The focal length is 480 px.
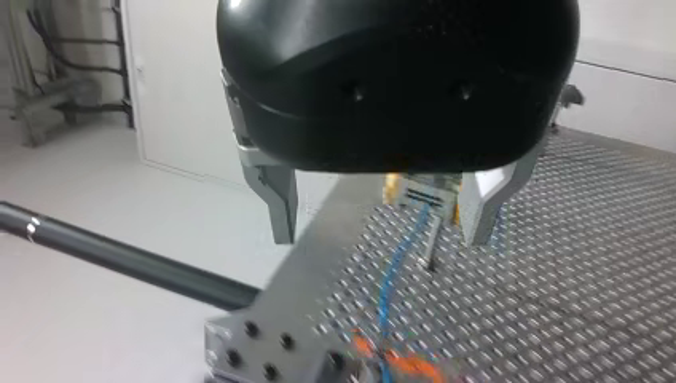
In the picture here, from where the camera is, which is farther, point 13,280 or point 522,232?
point 13,280

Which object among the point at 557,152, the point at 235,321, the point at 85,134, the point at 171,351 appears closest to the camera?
the point at 235,321

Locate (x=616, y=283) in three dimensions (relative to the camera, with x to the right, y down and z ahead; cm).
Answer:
(28.5, 8.0, 50.8)

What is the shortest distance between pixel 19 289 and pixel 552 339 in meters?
1.406

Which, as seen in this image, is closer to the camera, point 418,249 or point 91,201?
point 418,249

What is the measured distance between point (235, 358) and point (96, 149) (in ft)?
6.103

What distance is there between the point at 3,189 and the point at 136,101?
531mm

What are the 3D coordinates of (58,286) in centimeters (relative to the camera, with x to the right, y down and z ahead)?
(-79.5, 22.3, 135.5)

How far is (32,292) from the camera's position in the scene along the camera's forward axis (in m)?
1.327

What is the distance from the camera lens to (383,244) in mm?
509

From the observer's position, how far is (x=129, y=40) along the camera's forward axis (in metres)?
1.628

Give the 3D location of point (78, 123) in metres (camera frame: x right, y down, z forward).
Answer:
(-1.143, -0.358, 2.102)

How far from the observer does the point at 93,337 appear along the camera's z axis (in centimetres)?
123.6

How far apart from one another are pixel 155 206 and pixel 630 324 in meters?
1.535

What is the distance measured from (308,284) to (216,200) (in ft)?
4.572

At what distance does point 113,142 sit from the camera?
2.003 metres

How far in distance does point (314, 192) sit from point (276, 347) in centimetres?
139.9

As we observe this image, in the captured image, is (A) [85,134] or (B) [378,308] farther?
(A) [85,134]

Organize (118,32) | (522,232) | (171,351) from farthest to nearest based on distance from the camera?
(118,32) → (171,351) → (522,232)

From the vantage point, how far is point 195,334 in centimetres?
127.8

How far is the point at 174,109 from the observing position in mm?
1712

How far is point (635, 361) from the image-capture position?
416mm

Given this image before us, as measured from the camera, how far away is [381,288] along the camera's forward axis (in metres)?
0.452
